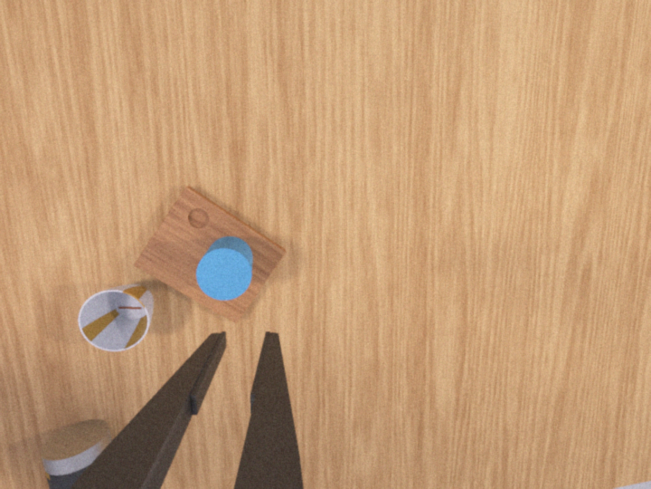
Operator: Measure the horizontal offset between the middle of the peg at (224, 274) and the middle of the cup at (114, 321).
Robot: about 0.104 m
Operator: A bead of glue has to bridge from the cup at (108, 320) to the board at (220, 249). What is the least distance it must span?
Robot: about 0.015 m
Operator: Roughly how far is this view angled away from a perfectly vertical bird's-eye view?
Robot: about 15°
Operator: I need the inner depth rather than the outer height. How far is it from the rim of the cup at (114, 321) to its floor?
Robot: about 0.047 m
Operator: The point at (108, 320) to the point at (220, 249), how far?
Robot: about 0.146 m
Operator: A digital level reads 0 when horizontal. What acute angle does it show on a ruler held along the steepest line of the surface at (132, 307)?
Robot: about 0°
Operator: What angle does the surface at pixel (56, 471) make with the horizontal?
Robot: about 14°
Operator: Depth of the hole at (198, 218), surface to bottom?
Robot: about 0.004 m
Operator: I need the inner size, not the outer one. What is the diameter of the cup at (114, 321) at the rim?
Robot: about 0.052 m
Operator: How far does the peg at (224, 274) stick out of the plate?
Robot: about 0.061 m
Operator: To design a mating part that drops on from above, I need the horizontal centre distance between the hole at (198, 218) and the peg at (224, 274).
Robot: about 0.047 m
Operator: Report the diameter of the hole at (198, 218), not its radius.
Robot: about 0.019 m
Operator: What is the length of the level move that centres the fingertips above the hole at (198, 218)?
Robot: about 0.053 m
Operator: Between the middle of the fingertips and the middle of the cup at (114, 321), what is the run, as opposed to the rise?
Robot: about 0.133 m
